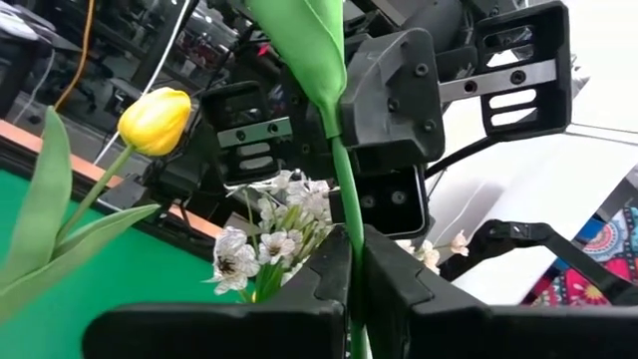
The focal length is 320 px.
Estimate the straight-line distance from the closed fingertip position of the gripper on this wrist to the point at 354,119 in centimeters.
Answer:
4.0

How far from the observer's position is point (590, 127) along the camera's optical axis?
268.7cm

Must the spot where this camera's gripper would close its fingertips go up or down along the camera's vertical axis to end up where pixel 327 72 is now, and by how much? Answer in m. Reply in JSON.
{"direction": "up", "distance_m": 0.052}

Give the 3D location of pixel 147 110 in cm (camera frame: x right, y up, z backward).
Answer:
(-10.6, 4.4, -19.5)

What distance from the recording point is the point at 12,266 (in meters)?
0.163

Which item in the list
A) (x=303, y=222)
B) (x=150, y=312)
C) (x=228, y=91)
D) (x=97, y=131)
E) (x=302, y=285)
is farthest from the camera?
(x=97, y=131)

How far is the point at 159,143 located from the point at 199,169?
419 mm

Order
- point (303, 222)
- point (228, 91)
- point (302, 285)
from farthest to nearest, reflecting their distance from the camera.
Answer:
point (303, 222)
point (228, 91)
point (302, 285)

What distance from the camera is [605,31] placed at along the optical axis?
2.834m

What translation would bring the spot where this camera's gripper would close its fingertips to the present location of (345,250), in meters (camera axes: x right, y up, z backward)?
(-0.004, 0.001, 0.027)

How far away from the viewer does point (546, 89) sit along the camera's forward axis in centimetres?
15.4

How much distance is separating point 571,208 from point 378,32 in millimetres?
2998

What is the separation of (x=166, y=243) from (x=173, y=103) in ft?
1.568

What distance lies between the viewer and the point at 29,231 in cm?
16.4

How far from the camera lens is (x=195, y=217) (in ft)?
2.476

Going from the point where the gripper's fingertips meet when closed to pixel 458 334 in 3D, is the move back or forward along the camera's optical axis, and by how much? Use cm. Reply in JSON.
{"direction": "back", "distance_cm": 7.1}

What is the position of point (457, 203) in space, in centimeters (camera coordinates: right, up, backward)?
(133.5, -21.3, -318.5)

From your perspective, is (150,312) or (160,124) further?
(160,124)

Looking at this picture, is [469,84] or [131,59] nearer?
[469,84]

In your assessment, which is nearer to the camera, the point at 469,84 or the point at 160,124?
the point at 469,84

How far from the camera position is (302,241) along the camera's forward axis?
10.09 inches

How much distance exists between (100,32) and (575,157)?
4145 mm

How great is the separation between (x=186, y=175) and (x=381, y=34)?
1.516 feet

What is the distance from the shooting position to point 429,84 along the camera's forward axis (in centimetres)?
14.6

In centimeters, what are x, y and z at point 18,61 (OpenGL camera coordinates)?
(-149.9, 59.7, -157.8)

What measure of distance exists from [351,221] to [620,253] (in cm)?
223.8

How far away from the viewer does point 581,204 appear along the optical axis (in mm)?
2490
